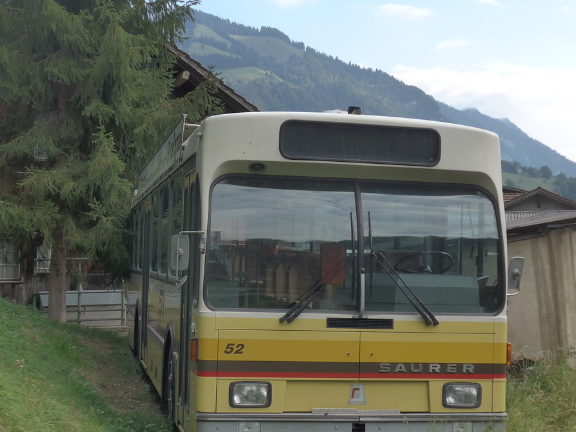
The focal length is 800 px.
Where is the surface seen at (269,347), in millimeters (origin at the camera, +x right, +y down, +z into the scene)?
(-142, 1004, 6064)

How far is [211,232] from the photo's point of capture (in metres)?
6.15

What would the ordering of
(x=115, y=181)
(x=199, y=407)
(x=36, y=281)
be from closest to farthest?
1. (x=199, y=407)
2. (x=115, y=181)
3. (x=36, y=281)

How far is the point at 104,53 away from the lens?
1669 centimetres

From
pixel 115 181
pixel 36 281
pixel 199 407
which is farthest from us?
pixel 36 281

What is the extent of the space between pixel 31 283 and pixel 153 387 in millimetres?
13200

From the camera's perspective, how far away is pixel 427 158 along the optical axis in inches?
255

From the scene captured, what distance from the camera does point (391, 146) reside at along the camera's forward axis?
646 cm

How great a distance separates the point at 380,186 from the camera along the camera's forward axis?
6.46m

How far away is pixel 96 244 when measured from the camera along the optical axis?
55.4ft

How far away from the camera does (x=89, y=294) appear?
2412 cm

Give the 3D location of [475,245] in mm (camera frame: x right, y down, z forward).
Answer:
(1525, 244, 6492)

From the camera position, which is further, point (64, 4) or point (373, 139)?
point (64, 4)

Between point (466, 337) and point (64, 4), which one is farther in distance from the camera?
point (64, 4)

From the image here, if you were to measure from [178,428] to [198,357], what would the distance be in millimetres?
1423

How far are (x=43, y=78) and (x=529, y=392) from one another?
12662 mm

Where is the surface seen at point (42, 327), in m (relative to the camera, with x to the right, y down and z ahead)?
(-4.35, 1.99, 14.11)

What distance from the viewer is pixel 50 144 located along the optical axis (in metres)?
17.1

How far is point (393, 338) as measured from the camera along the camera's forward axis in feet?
20.4

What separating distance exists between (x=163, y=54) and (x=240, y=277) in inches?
555

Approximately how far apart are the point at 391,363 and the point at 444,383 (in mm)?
476

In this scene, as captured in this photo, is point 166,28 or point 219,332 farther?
point 166,28

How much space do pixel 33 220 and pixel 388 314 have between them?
39.0ft
